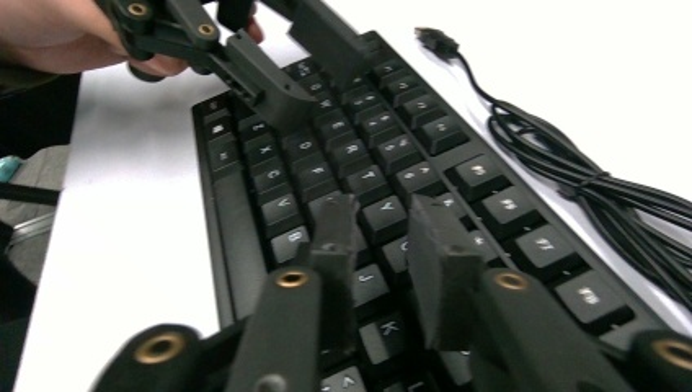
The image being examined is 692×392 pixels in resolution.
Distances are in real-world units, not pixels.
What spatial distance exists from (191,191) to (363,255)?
0.371ft

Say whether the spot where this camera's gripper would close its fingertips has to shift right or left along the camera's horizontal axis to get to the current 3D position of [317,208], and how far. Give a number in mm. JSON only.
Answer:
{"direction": "left", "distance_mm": 21}

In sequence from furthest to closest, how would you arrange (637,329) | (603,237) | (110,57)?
(110,57) → (603,237) → (637,329)

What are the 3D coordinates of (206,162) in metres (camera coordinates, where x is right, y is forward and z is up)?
(-0.074, 0.188, 0.018)

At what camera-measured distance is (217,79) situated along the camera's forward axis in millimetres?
261

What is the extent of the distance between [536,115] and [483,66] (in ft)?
0.169

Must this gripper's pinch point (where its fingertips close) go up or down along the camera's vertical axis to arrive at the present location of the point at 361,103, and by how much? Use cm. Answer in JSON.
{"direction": "up", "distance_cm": 5.4}

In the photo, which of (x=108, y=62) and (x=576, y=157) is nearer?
(x=576, y=157)

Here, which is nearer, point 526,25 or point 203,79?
point 526,25

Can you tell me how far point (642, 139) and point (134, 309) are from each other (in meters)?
0.242

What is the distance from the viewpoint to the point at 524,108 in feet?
0.616

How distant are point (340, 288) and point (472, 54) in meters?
0.205

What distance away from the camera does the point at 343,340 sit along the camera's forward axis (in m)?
0.073

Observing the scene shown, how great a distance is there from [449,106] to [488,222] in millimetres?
68

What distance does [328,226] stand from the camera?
8.2 cm

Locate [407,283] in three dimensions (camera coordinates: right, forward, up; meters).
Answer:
(0.021, 0.122, -0.030)

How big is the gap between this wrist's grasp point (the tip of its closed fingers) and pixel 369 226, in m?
0.026

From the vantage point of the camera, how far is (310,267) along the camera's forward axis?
7.1 centimetres

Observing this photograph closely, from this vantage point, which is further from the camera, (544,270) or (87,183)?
(87,183)

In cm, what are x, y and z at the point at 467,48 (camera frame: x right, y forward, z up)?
(7.9, 23.0, 9.6)

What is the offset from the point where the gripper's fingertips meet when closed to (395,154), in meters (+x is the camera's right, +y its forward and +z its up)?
(0.013, 0.043, 0.025)

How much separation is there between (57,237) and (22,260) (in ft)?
4.161

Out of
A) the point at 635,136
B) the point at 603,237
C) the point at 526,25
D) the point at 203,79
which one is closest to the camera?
the point at 603,237

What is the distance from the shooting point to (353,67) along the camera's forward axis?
0.182 m

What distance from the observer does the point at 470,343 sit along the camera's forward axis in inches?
2.74

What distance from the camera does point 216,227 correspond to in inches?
6.23

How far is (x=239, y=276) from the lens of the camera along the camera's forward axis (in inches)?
5.44
